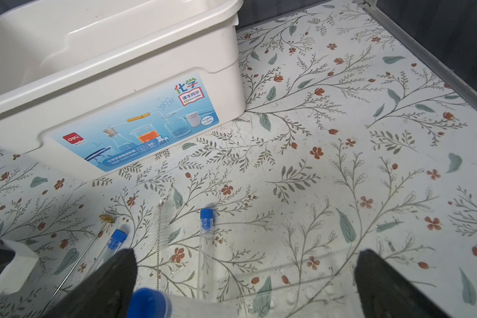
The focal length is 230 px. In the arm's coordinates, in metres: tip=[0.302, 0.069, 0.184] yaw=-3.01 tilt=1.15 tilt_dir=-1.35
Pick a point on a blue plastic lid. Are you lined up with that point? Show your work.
Blue plastic lid: pixel (150, 306)
Spot straight below the gripper: (278, 300)
Offset right in the picture: about -0.042 m
Offset up in the picture: about -0.013 m
Picture right, in the arm's axes = (cos(yaw), sin(yaw)) = (cos(-3.01), sin(-3.01)) = (-0.991, -0.131)
Picture up, in the arm's axes = (-sin(yaw), cos(yaw)) = (0.131, -0.991)
Move = offset right * picture right + offset up * picture up = -0.042 * (-0.991, -0.131) + (-0.013) * (0.131, -0.991) = (0.040, 0.018) m
Target = tip + move = (0.302, 0.069) + (0.040, 0.018) = (0.342, 0.087) m
Distance to move = sqrt(0.040^2 + 0.018^2) = 0.044 m
Lined up (within 0.02 m)? 0.044 >= 0.02, so no
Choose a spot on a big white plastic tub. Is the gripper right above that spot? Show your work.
Big white plastic tub: pixel (86, 80)
Spot straight below the gripper: (278, 300)
Offset right in the picture: about -0.158 m
Offset up in the picture: about 0.158 m
Picture right, in the arm's axes = (cos(yaw), sin(yaw)) = (cos(-3.01), sin(-3.01)) = (-0.991, -0.131)
Picture up, in the arm's axes = (-sin(yaw), cos(yaw)) = (0.131, -0.991)
Move = offset right * picture right + offset up * picture up = -0.158 * (-0.991, -0.131) + 0.158 * (0.131, -0.991) = (0.177, -0.136) m
Target = tip + move = (0.302, 0.069) + (0.177, -0.136) = (0.479, -0.067) m
Distance to move = sqrt(0.177^2 + (-0.136)^2) = 0.223 m
Lined up (within 0.02 m)? 0.223 >= 0.02, so no
